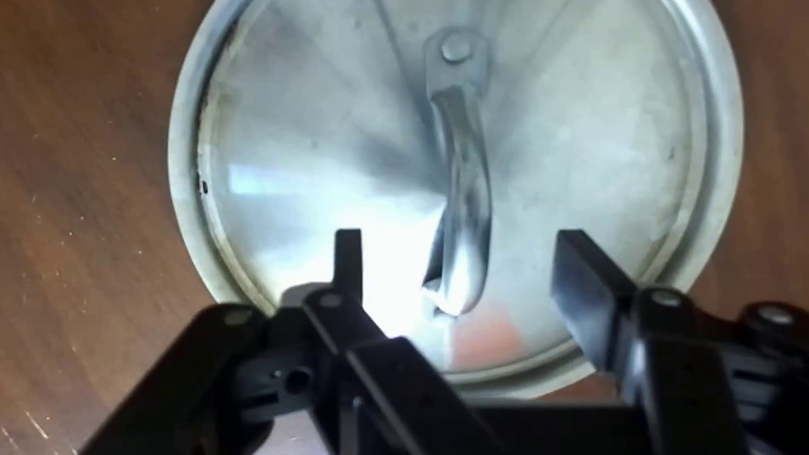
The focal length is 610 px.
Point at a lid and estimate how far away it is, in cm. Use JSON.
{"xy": [462, 91], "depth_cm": 18.4}
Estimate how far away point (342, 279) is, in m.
0.134
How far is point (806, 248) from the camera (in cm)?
22.0
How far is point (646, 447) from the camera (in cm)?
8.6
